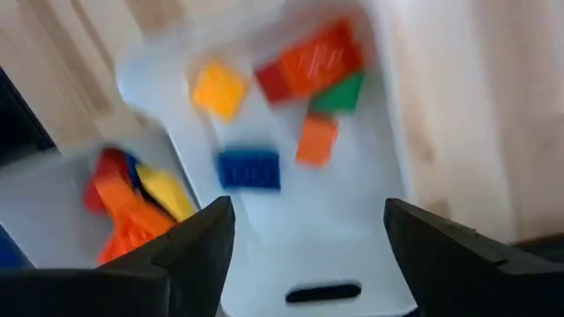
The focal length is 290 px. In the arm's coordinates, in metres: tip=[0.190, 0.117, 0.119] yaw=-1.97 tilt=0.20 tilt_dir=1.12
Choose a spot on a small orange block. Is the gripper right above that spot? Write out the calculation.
Small orange block: pixel (320, 128)
Spot straight below the gripper: (330, 140)
Offset right in the picture ≈ -0.007 m
Offset up in the picture ≈ 0.009 m
Picture right, in the arm's axes = (cos(yaw), sin(yaw)) = (cos(-1.97), sin(-1.97)) = (-0.389, -0.921)
Picture up, in the arm's axes = (-sin(yaw), cos(yaw)) = (0.921, -0.389)
Move = offset right × picture right + offset up × picture up = -0.007 × (-0.389, -0.921) + 0.009 × (0.921, -0.389) = (0.011, 0.003) m
Target = tip + move = (0.190, 0.117) + (0.011, 0.003) = (0.201, 0.120) m
Length of the move = √(0.011² + 0.003²) = 0.011 m
Lined up (within 0.02 m)? 0.011 < 0.02, so yes
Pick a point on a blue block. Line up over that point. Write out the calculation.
Blue block: pixel (248, 166)
Spot straight below the gripper: (330, 140)
Offset right in the picture ≈ -0.063 m
Offset up in the picture ≈ -0.026 m
Picture right, in the arm's axes = (cos(yaw), sin(yaw)) = (cos(-1.97), sin(-1.97)) = (-0.389, -0.921)
Picture up, in the arm's axes = (-sin(yaw), cos(yaw)) = (0.921, -0.389)
Move = offset right × picture right + offset up × picture up = -0.063 × (-0.389, -0.921) + (-0.026) × (0.921, -0.389) = (0.001, 0.068) m
Target = tip + move = (0.190, 0.117) + (0.001, 0.068) = (0.191, 0.185) m
Length of the move = √(0.001² + 0.068²) = 0.068 m
Lined up to begin with (within 0.02 m)? 0.068 ≥ 0.02, so no
